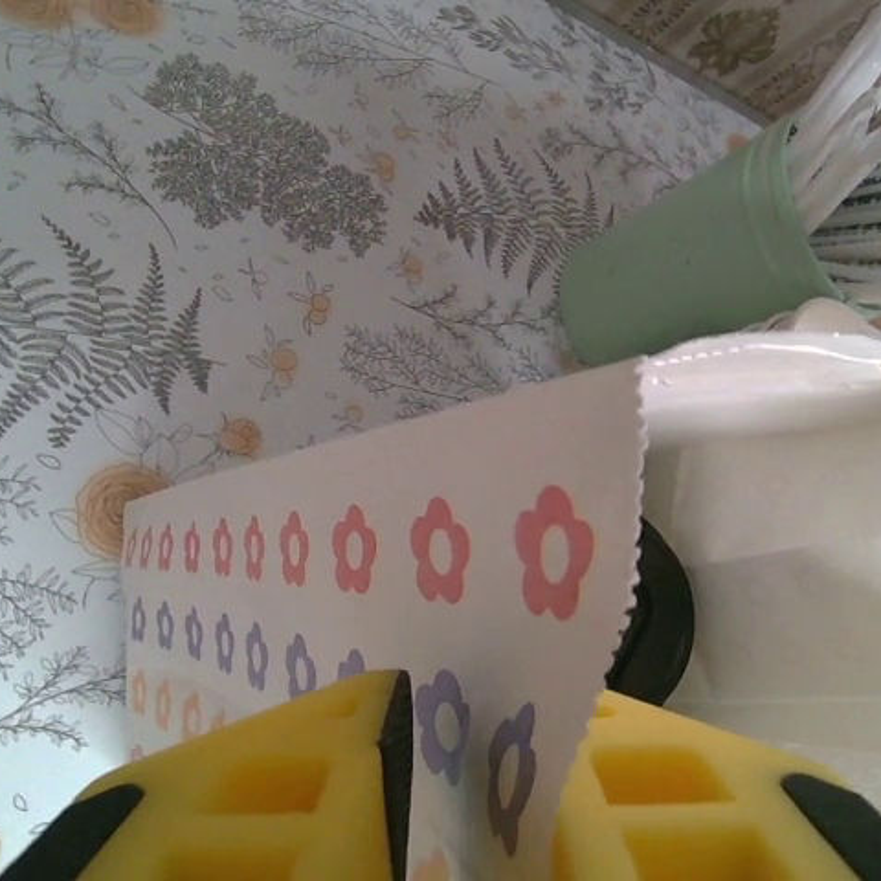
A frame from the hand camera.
the mint-green holder at x=713, y=257 gripper-relative location:
right 12.5 centimeters, then up 0.1 centimeters, then forward 28.0 centimeters
